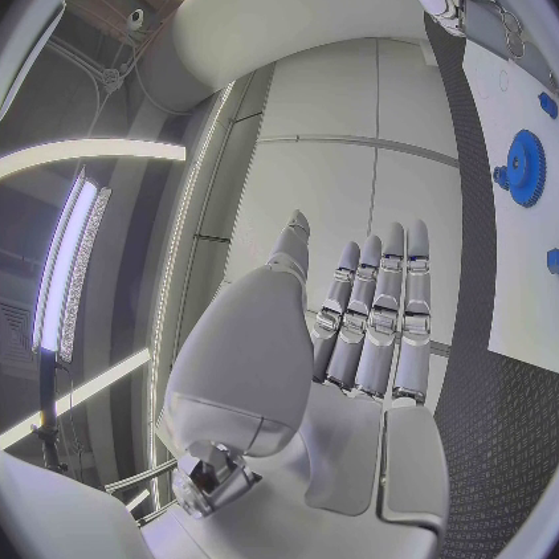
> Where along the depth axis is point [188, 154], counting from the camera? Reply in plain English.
The camera is separated from point [188, 154] by 150.2 centimeters.
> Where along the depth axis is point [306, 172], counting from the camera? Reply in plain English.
The camera is separated from point [306, 172] by 100.2 centimeters.
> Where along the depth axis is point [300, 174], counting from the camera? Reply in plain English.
The camera is separated from point [300, 174] by 102.3 centimeters.
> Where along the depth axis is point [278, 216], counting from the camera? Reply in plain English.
The camera is separated from point [278, 216] by 106.5 centimeters.
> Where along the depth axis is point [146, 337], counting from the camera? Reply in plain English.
The camera is separated from point [146, 337] by 144.1 centimeters.
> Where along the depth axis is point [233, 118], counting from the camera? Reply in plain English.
The camera is separated from point [233, 118] by 199.5 centimeters.
